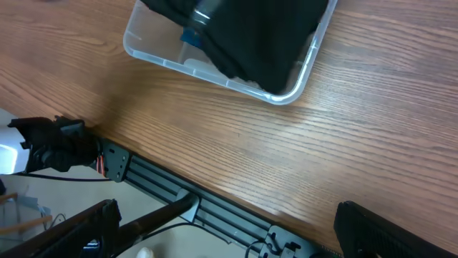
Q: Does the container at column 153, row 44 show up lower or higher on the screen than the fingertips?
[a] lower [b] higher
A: b
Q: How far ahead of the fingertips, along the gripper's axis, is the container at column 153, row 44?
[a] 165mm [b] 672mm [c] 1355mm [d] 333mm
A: d
